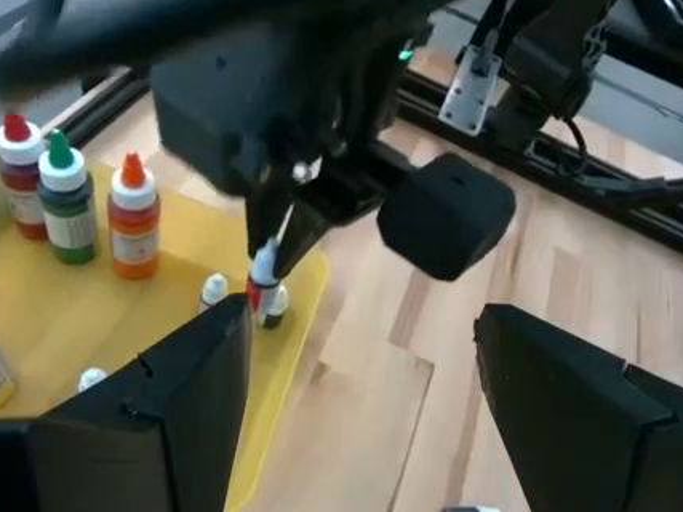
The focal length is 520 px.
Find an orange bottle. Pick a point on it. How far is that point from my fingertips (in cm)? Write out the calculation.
Where the fingertips would meet: at (370, 319), depth ≈ 11.0 cm
Orange bottle: at (135, 202), depth ≈ 33.4 cm
Forward = object depth - fingertip depth = 33.4 - 11.0 = 22.4 cm
Right of the fingertips ≈ -13.1 cm
Down from the fingertips ≈ -3.6 cm
Distance = √(forward² + right² + down²) = √(22.4² + (-13.1)² + (-3.6)²) = 26.2 cm
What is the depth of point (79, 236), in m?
0.369
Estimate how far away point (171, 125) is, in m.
0.186
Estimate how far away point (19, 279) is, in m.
0.378
